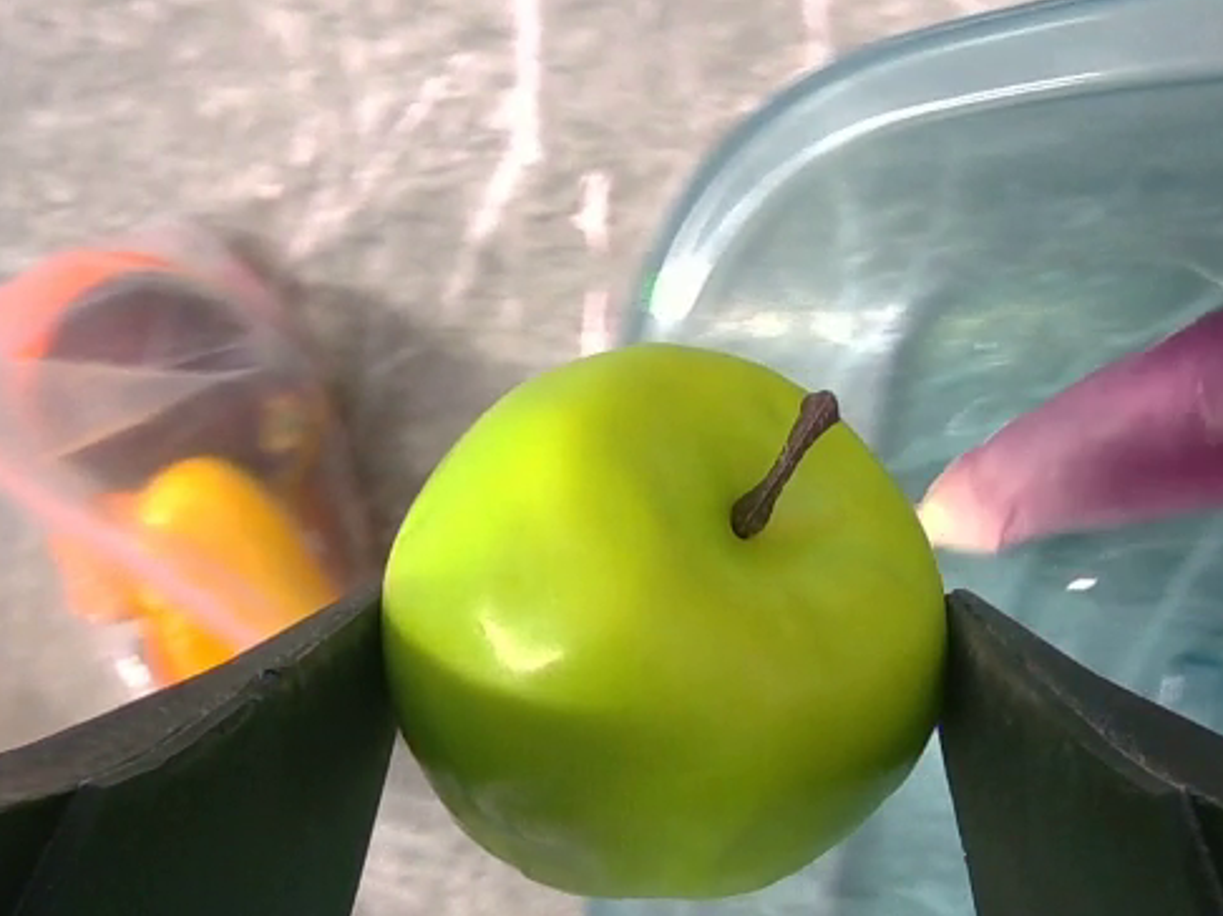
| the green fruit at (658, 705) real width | 71 mm |
